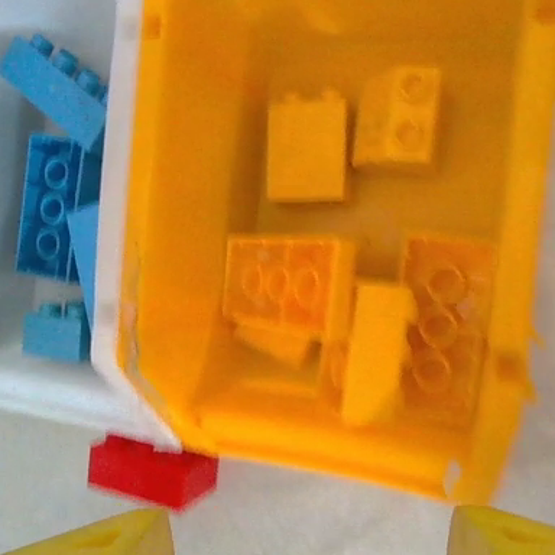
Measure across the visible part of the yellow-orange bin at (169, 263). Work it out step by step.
Real size ≈ 13.0 cm
Edge pixels: (100, 203), (539, 241)
Size in pixels = sqrt((539 - 100)^2 + (241 - 203)^2) = 441 px
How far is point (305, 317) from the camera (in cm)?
18.9
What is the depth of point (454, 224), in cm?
21.4
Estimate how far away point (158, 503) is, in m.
0.238
